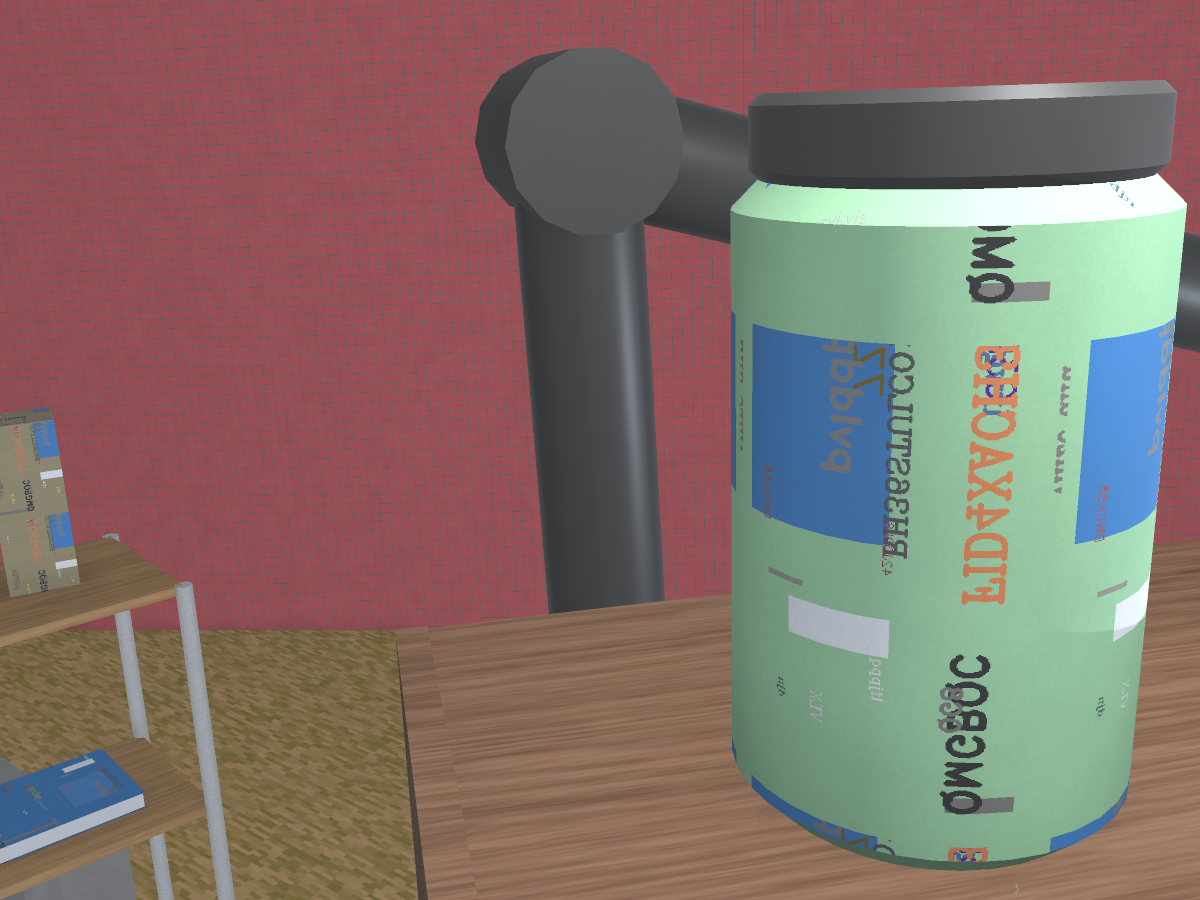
What's the camera depth reading for the jar near (x=948, y=458)? Tell me briefly.
It's about 0.19 m away.
Which is the far one, the point at (x=1142, y=212) or the point at (x=503, y=215)? Tell me briefly.
The point at (x=503, y=215) is further away.
What's the camera depth reading for the point at (x=668, y=241)? Tell me briefly.
Depth: 3.48 m.
